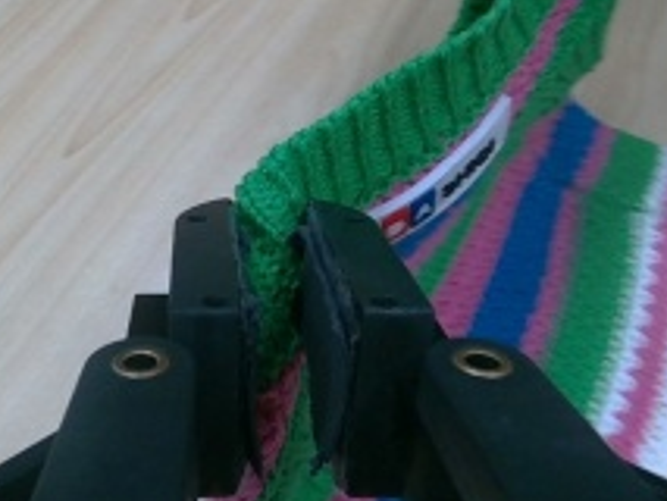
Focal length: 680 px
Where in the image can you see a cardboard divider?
I don't see the cardboard divider anywhere in the frame.
Any white label in view? Write 1 for yes and 0 for no.
1
What's the camera's distance to the point at [502, 198], in centimeters?
about 21.0cm
